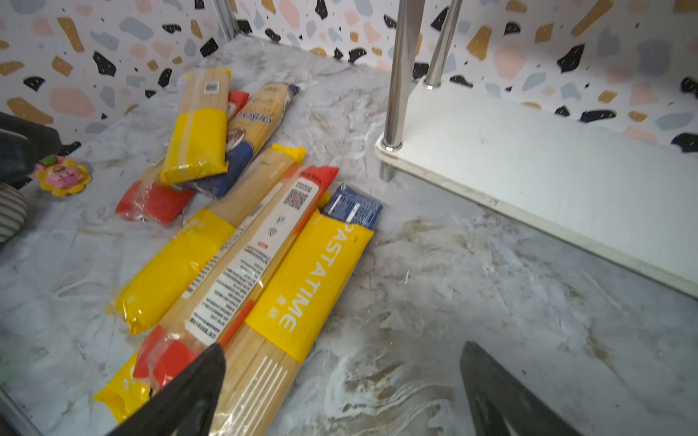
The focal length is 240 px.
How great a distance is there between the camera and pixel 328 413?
0.25m

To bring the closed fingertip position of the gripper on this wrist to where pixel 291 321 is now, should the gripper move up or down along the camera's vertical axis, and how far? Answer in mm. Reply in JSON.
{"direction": "down", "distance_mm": 46}

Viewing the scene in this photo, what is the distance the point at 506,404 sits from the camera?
0.07m

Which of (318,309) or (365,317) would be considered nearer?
(318,309)

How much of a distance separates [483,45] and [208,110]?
51.5 cm

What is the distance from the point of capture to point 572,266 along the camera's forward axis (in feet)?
1.03

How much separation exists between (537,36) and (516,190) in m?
0.31

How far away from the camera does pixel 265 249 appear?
26.2cm

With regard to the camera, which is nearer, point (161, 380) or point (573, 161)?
point (161, 380)

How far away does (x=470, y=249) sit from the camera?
1.087 feet

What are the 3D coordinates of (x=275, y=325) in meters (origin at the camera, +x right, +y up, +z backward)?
(-0.066, -0.100, -0.236)

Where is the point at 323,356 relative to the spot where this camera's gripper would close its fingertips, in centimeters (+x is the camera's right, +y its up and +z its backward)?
(-2.1, -9.7, -17.7)

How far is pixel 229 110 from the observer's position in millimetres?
454

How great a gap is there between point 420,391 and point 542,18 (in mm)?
559

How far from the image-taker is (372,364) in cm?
26.6

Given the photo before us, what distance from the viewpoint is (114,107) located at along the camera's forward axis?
0.53m

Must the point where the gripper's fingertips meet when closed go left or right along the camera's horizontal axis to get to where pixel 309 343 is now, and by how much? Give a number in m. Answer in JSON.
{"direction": "left", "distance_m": 0.032}

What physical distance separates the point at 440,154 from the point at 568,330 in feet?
0.79

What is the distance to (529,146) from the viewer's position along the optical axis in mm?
336

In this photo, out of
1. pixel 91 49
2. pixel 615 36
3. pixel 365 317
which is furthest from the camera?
pixel 91 49

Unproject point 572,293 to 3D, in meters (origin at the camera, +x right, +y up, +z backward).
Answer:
(0.280, -0.090, -0.299)

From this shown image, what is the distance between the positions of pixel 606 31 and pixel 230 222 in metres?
0.63

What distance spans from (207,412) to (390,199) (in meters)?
0.33

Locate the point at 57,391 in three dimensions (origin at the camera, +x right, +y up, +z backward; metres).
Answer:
(-0.305, -0.176, -0.260)

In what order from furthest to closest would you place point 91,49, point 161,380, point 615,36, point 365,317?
point 91,49 > point 615,36 > point 365,317 > point 161,380

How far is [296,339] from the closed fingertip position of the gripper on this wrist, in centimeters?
15.7

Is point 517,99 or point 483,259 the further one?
point 517,99
